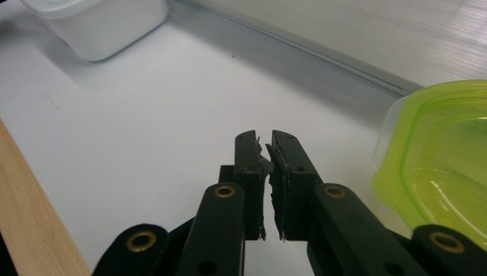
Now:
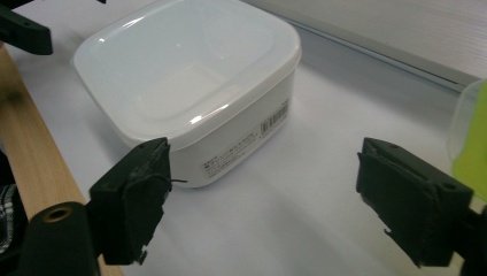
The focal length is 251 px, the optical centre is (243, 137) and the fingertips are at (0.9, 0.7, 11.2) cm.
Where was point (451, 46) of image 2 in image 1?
[398, 53]
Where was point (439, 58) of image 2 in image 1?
[387, 65]
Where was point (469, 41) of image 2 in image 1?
[413, 49]
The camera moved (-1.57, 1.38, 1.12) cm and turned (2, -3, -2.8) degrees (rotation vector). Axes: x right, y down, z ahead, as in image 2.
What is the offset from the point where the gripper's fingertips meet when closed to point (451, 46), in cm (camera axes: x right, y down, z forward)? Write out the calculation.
Match in image 1: (398, 53)
Lens distortion: small
Without the rotation = (398, 53) rotated by (-2, 3, 2.8) degrees = (419, 68)
Shift in x = 419 − 451 = -32 px
Pixels from centre = 419 − 243 = 176 px
Depth = (focal length × move right − pixels from centre × move ahead) ÷ shift = (251 × (-1.57) − 176 × 1.12) ÷ (-32) = (-394.07 − 197.12) ÷ (-32) = -591.19 ÷ (-32) = 18.5 cm
Right of the camera ≈ 15.6 cm
Down from the camera ≈ -6.8 cm
From the fingertips = (right, down, depth) − fingertips = (15.6, -6.8, 18.5) − (0.9, 0.7, 11.2) = (14.7, -7.5, 7.3) cm
Between the fingers? no
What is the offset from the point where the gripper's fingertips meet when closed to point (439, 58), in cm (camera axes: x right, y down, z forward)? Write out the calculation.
Match in image 1: (387, 65)
Lens distortion: small
Without the rotation = (387, 65) rotated by (-2, 3, 2.8) degrees = (407, 80)
Shift in x = 407 − 439 = -32 px
Pixels from centre = 407 − 243 = 164 px
Depth = (focal length × move right − pixels from centre × move ahead) ÷ shift = (251 × (-1.57) − 164 × 1.12) ÷ (-32) = (-394.07 − 183.68) ÷ (-32) = -577.75 ÷ (-32) = 18.1 cm
Right of the camera ≈ 14.3 cm
Down from the camera ≈ -5.8 cm
From the fingertips = (right, down, depth) − fingertips = (14.3, -5.8, 18.1) − (0.9, 0.7, 11.2) = (13.4, -6.5, 6.9) cm
Between the fingers? no
